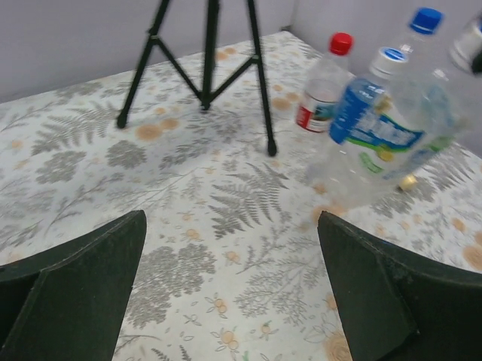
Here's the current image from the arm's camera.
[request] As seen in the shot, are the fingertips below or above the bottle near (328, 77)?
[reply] The fingertips appear below the bottle near (328, 77) in the shot.
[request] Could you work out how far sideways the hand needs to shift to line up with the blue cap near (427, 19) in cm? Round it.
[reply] I'd say 22 centimetres to the right.
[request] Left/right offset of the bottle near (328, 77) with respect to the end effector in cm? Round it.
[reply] Approximately 14 centimetres to the right.
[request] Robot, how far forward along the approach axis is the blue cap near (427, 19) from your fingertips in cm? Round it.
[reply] Around 27 centimetres to go.
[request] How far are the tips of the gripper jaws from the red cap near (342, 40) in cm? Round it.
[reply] It measures 36 centimetres.
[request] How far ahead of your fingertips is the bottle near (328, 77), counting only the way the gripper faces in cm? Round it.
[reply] Roughly 32 centimetres ahead of the tips.
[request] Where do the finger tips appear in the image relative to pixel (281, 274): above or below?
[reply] The finger tips appear above pixel (281, 274) in the image.
